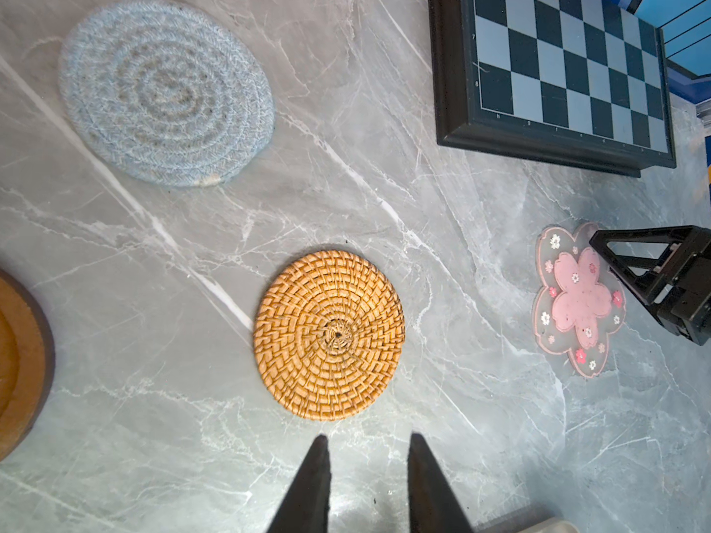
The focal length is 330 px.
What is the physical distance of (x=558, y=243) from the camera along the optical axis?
13.19 inches

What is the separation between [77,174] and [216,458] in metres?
0.167

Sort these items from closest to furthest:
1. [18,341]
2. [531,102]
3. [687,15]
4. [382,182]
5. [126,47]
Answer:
[18,341]
[126,47]
[382,182]
[531,102]
[687,15]

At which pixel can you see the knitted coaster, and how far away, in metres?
[167,90], 0.197 metres

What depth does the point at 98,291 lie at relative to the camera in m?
0.184

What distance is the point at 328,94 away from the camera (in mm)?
244

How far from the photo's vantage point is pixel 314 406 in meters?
0.221

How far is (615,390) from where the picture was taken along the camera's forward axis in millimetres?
357

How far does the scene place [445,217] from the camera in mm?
279

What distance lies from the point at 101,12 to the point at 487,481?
0.404 m

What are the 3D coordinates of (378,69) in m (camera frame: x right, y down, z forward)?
(0.019, -0.146, 0.262)

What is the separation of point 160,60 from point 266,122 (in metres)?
0.064

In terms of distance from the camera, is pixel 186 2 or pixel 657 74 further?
pixel 657 74

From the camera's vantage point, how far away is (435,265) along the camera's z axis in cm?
27.1

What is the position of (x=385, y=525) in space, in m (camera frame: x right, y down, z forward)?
(0.022, 0.175, 0.240)

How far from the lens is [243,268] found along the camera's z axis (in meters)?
0.213

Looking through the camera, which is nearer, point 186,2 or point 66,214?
point 66,214

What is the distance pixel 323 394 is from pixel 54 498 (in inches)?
5.55
